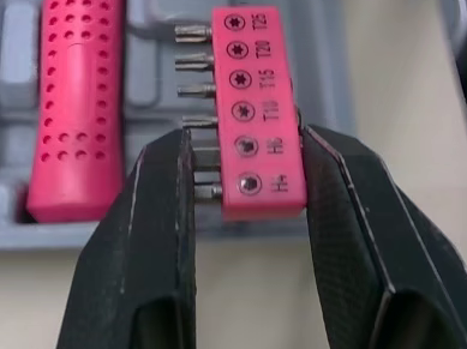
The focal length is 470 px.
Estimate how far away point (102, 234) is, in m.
0.067
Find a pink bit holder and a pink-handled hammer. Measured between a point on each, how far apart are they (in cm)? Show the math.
Pink bit holder: pixel (251, 107), depth ≈ 9.7 cm
Pink-handled hammer: pixel (83, 50), depth ≈ 11.7 cm
Offset across the image ≈ 4.3 cm
Depth offset = 11.7 − 9.7 = 2.0 cm
Straight-line distance = √(offset across the image² + depth offset²) = √(4.3² + 2.0²) = 4.7 cm
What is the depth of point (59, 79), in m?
0.114
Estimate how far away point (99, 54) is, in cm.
11.8
